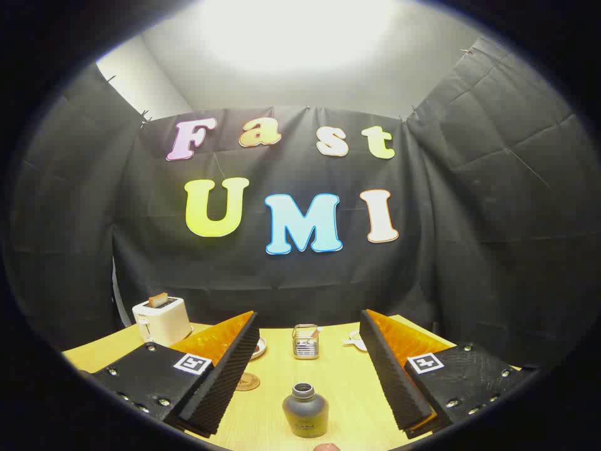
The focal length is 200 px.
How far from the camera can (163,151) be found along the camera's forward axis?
978 mm

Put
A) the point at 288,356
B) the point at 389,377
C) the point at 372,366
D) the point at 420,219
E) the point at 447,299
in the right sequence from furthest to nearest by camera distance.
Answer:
1. the point at 420,219
2. the point at 447,299
3. the point at 288,356
4. the point at 372,366
5. the point at 389,377

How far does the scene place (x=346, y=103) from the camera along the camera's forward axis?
4.960ft

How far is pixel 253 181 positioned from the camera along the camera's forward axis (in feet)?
2.991

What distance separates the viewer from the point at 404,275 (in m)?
0.790

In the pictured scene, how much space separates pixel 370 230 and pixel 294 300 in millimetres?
464

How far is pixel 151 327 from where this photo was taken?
0.437 m

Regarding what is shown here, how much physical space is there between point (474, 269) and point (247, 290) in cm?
92.1

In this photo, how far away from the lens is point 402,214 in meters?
0.853

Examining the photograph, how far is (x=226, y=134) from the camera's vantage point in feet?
3.208

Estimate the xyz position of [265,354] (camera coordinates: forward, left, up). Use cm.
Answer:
(48.5, 10.9, -43.1)

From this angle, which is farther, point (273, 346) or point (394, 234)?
point (394, 234)

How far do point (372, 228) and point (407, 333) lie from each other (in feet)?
2.592

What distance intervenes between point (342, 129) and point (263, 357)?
1.183 m

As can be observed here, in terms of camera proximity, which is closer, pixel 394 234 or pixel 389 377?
pixel 389 377

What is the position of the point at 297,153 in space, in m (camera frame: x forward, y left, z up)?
(0.937, 0.020, 0.397)

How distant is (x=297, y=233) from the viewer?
2.794ft

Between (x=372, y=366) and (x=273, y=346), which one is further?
(x=273, y=346)

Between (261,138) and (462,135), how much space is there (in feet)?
3.201

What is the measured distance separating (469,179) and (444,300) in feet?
1.931

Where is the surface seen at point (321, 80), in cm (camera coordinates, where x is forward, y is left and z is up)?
(146.1, -17.0, 158.0)

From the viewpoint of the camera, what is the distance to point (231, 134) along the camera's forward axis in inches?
38.40

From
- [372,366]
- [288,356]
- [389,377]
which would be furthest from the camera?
[288,356]
